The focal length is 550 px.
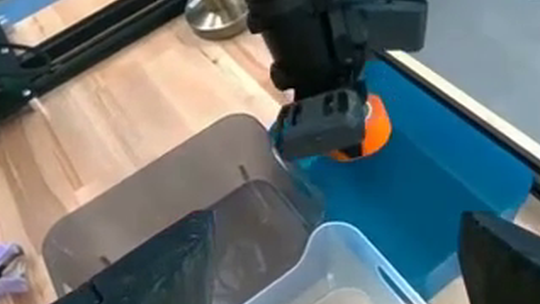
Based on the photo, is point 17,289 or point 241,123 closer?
point 241,123

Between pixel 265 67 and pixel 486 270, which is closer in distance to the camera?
pixel 486 270

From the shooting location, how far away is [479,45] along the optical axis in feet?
5.705

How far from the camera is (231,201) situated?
0.516 m

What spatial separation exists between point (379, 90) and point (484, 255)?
42.2 cm

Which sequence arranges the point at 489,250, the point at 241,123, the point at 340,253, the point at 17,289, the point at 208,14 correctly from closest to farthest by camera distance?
the point at 489,250 → the point at 340,253 → the point at 241,123 → the point at 17,289 → the point at 208,14

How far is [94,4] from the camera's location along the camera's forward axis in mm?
779

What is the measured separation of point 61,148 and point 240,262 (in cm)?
26.7

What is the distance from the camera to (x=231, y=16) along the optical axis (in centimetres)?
66.2

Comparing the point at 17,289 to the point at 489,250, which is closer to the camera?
the point at 489,250

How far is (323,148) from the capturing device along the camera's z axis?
0.339 metres

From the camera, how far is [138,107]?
0.628 meters

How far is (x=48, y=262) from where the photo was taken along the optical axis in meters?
0.428

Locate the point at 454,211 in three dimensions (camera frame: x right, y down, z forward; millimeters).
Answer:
(154, 49, 451)

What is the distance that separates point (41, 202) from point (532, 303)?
0.566m

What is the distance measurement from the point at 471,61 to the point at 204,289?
5.777ft

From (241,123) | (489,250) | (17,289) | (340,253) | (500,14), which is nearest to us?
(489,250)

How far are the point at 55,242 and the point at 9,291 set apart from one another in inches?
4.48

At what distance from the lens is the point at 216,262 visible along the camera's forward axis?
0.480 m

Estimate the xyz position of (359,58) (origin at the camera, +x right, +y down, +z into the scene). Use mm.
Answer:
(62, -65, 375)

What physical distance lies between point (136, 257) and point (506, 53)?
1813mm

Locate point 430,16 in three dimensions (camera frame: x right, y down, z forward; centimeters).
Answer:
(56.2, -47.6, 187.8)

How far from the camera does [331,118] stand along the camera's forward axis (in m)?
0.333
